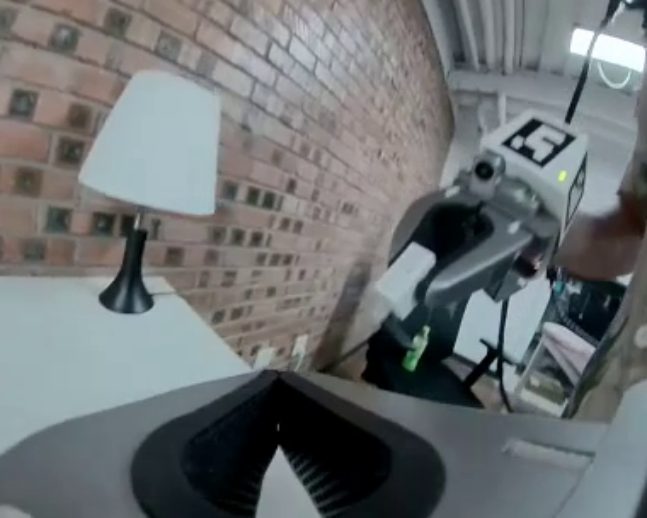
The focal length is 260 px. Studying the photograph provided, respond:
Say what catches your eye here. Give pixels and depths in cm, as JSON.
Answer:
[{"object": "charger", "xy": [409, 283], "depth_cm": 16.4}]

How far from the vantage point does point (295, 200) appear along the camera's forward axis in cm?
79.6

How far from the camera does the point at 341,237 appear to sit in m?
1.144

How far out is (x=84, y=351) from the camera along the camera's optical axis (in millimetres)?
221

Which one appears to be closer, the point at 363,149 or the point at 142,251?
the point at 142,251

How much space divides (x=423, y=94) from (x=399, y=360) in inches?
60.66

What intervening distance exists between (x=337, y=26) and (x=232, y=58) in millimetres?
451

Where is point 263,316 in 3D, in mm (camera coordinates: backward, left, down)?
(-877, 209, 204)

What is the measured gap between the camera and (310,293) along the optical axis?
1.098m

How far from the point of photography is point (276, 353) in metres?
1.054

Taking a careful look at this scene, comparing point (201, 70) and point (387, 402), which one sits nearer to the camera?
point (387, 402)

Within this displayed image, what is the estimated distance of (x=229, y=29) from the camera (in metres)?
0.404

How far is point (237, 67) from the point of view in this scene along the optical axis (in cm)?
46.2

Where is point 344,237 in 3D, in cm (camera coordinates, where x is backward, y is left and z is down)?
(-117.7, -9.8, -9.6)

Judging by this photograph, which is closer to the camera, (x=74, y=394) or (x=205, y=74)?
(x=74, y=394)

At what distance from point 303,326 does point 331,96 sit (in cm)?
93.5

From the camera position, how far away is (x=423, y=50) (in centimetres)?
126.5

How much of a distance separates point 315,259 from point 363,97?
0.667m
